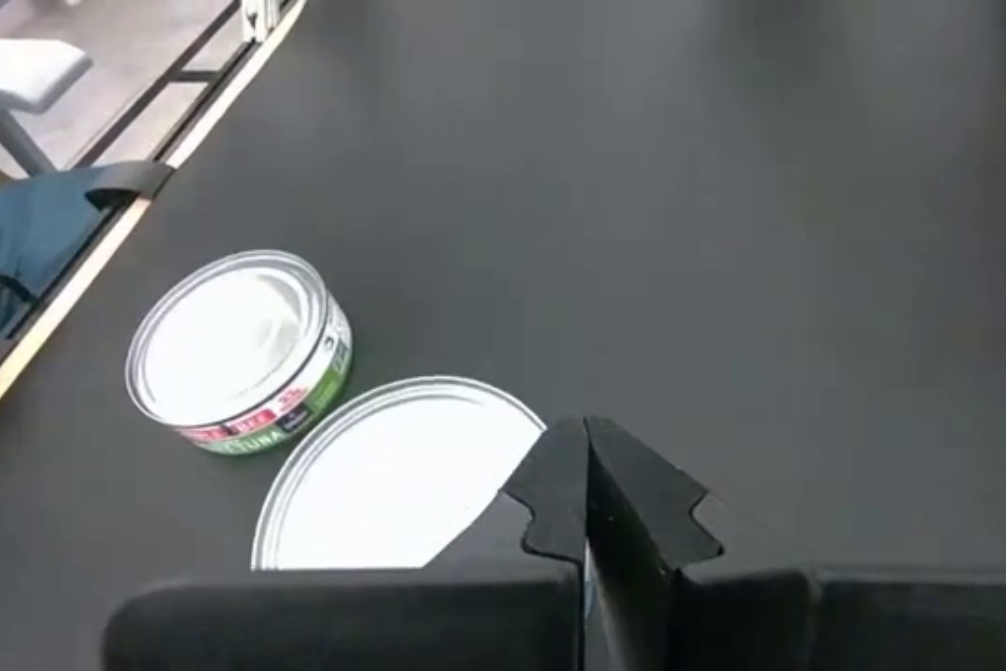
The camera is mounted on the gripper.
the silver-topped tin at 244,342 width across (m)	0.08
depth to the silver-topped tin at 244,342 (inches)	10
